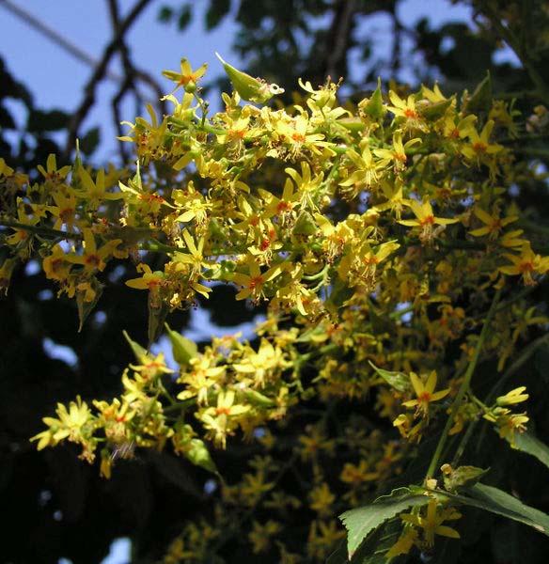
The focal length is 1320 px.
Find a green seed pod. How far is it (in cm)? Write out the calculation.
Pixel: (249, 85)
Endpoints: (215, 54), (272, 97)
Size in pixels = √((272 − 215)² + (97 − 54)²) = 71 px
True size ≈ 1.8 cm
Distance from the camera = focal length × true size / size in pixels = 1320 × 1.8 / 71 = 33.5 cm
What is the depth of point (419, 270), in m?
0.37
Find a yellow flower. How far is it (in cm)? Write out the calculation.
Pixel: (433, 522)
Endpoints: (400, 518), (459, 518)
Size in pixels = 459 − 400 = 59 px
True size ≈ 1.5 cm
Distance from the camera = focal length × true size / size in pixels = 1320 × 1.5 / 59 = 33.6 cm
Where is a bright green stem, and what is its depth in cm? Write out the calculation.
Pixel: (462, 388)
Endpoints: (427, 478), (500, 289)
Size in pixels = √((500 − 427)² + (478 − 289)²) = 203 px
True size ≈ 5.4 cm
Distance from the camera = focal length × true size / size in pixels = 1320 × 5.4 / 203 = 35.1 cm
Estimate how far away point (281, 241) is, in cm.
33.0
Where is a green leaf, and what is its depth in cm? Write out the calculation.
Pixel: (377, 515)
Endpoints: (347, 536), (426, 495)
Size in pixels = √((426 − 347)² + (536 − 495)²) = 89 px
True size ≈ 2.1 cm
Distance from the camera = focal length × true size / size in pixels = 1320 × 2.1 / 89 = 31.1 cm
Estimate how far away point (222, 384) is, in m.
0.38
